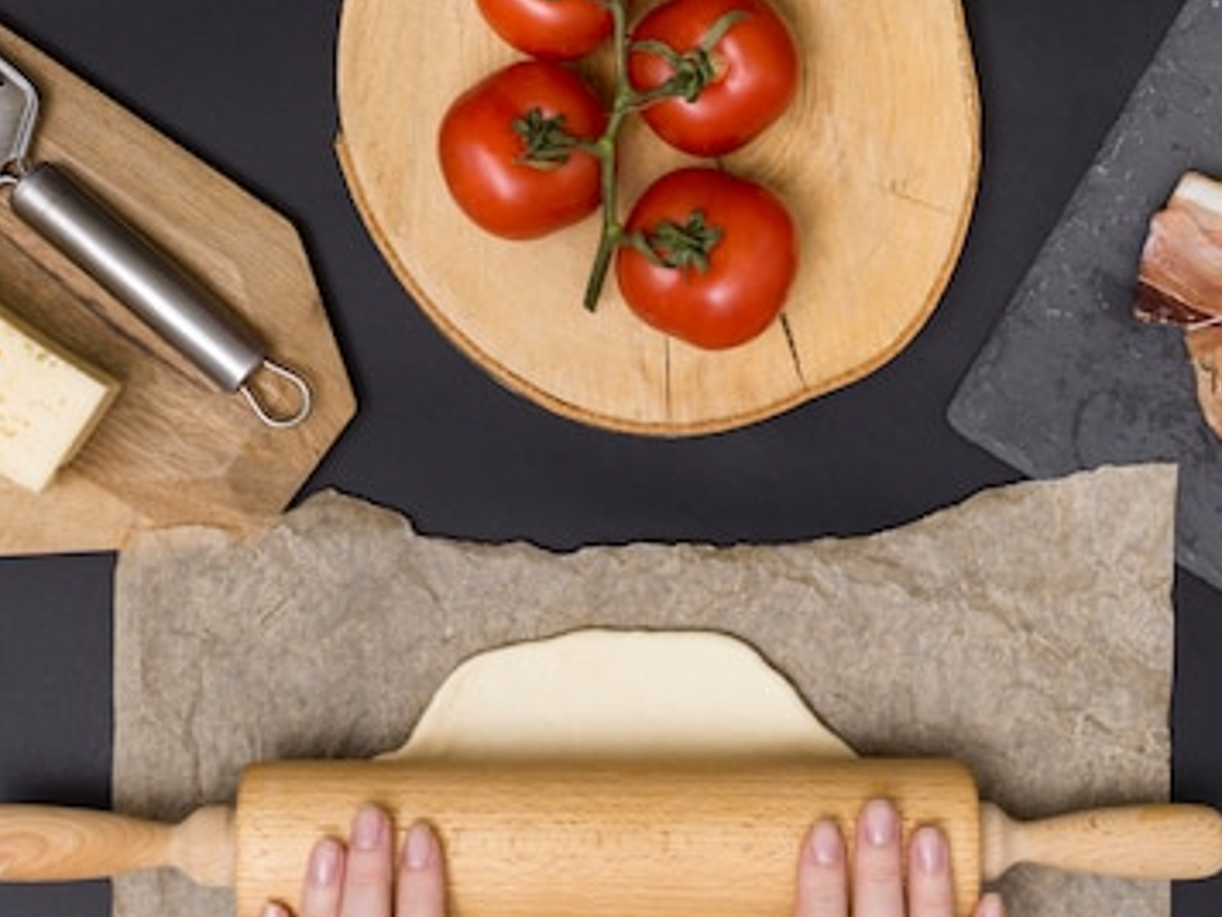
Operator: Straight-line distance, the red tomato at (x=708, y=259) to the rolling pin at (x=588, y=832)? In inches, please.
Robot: Around 8.0 inches.
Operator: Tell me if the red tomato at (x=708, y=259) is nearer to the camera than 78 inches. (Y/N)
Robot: Y
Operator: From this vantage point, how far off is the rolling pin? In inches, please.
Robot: About 41.1 inches.
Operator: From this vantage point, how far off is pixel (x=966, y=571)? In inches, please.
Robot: Around 44.0 inches.
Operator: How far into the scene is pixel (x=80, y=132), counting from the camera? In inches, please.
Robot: Close to 43.2 inches.
